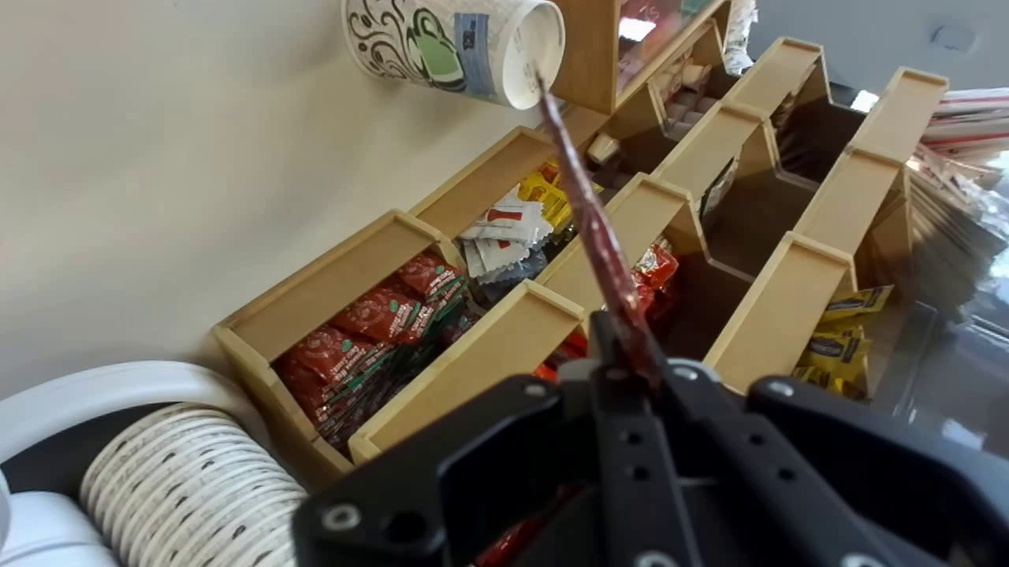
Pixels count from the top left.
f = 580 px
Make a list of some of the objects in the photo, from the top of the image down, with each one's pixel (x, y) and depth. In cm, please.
1. white paper cup: [492, 50], 30.8 cm
2. stack of napkins: [504, 235], 46.8 cm
3. wooden condiment organizer: [761, 250], 63.8 cm
4. white paper cup: [131, 470], 31.1 cm
5. white paper cup: [103, 473], 31.2 cm
6. white paper cup: [246, 482], 31.3 cm
7. stacked paper cups: [184, 485], 30.5 cm
8. white paper cup: [157, 487], 30.6 cm
9. white paper cup: [41, 520], 28.1 cm
10. white paper cup: [137, 535], 29.6 cm

